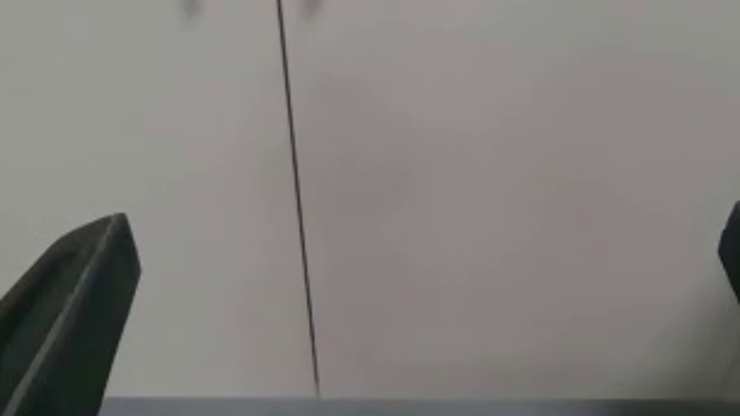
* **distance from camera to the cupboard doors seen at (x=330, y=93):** 58.9 cm
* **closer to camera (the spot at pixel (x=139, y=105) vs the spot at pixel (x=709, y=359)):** The spot at pixel (x=139, y=105)
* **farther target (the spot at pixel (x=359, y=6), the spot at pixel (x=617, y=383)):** The spot at pixel (x=617, y=383)
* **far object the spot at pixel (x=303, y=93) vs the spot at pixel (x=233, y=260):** The spot at pixel (x=233, y=260)
